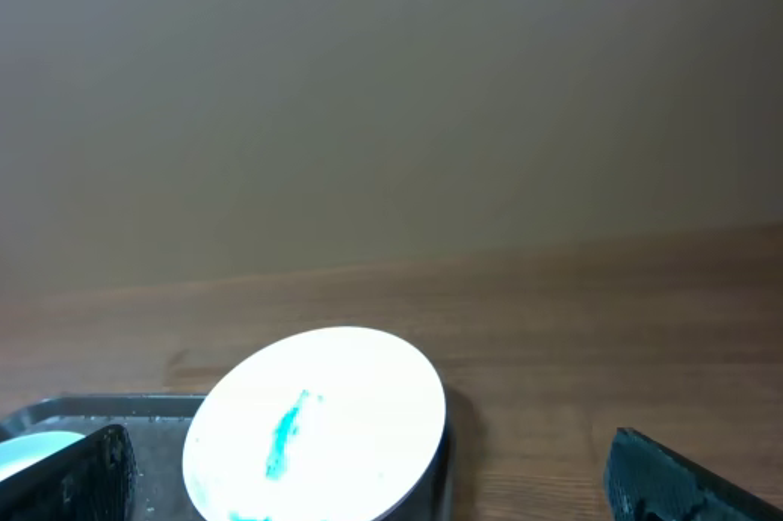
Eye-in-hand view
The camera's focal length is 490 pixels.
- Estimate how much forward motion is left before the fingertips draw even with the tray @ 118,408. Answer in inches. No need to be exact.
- It's 11 inches.
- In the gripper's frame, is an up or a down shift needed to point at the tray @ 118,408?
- Shift down.
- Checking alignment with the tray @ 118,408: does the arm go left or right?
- The answer is left.
